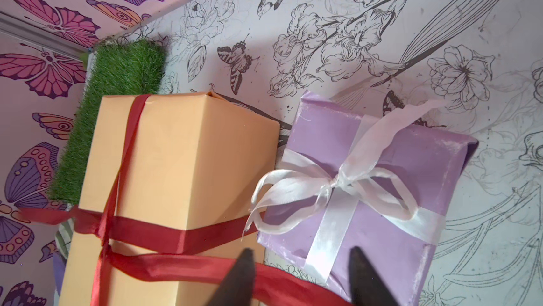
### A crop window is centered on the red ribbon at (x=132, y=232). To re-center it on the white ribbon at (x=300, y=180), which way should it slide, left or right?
right

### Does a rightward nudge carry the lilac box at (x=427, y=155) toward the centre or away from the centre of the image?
away from the centre

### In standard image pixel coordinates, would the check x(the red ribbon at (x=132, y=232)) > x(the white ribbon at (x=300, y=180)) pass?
no

